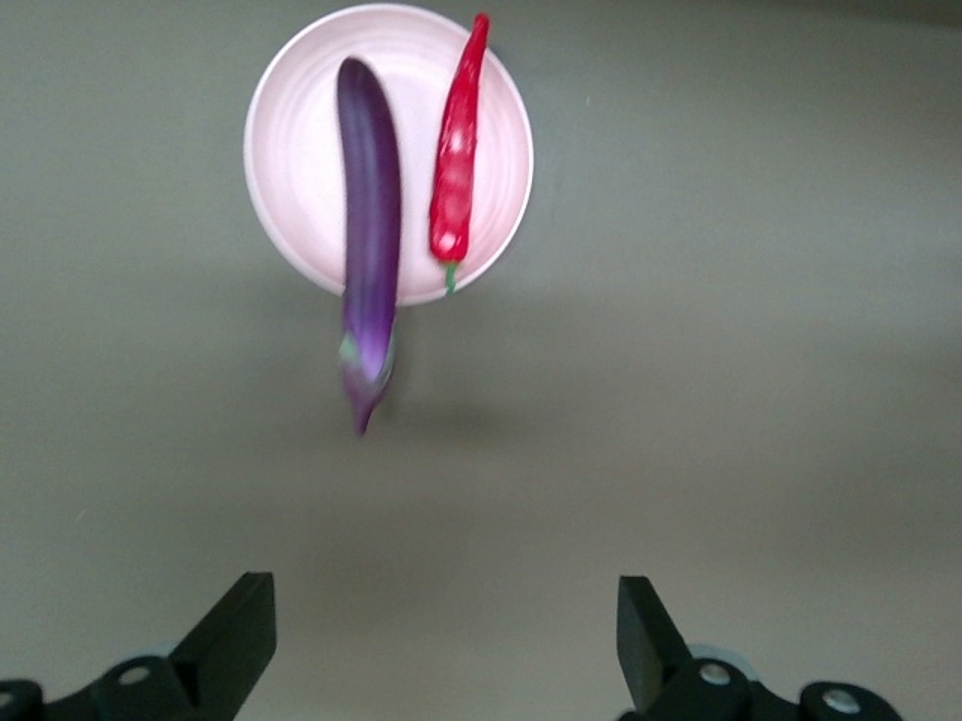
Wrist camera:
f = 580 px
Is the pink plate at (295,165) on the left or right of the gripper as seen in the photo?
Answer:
Left
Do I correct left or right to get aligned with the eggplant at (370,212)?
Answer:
Left
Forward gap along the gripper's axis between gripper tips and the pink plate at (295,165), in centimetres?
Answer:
Roughly 26.6 centimetres
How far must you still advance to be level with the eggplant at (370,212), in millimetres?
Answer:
Roughly 236 millimetres
